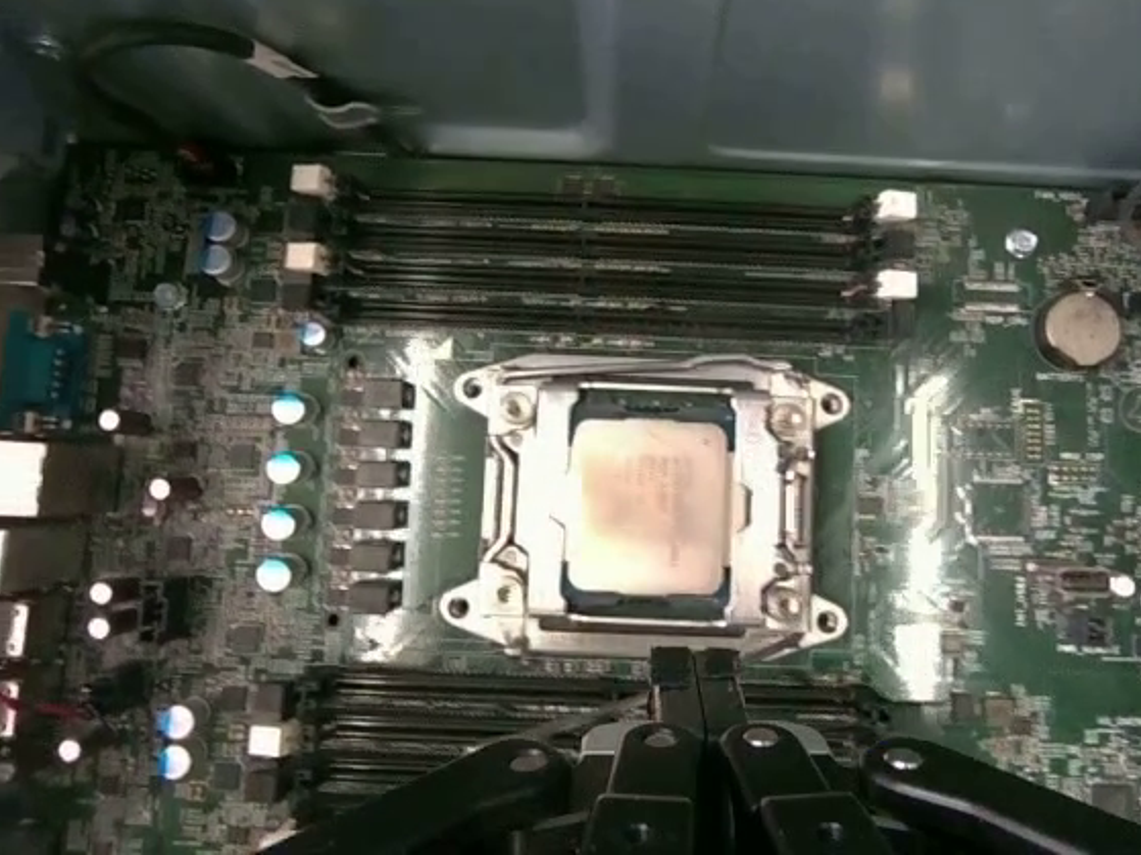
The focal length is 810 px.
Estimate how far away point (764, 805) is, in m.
0.092
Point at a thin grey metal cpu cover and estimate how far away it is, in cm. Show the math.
Location: (778, 488)
Edge pixels: (485, 505), (812, 508)
Size in the image = √((812 - 485)² + (508 - 505)²) = 327 px
Real size ≈ 8.3 cm
Depth = focal length · real size / size in the image = 810 · 8.3 / 327 = 20.6 cm
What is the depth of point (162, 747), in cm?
19.9
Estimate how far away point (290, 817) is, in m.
0.191
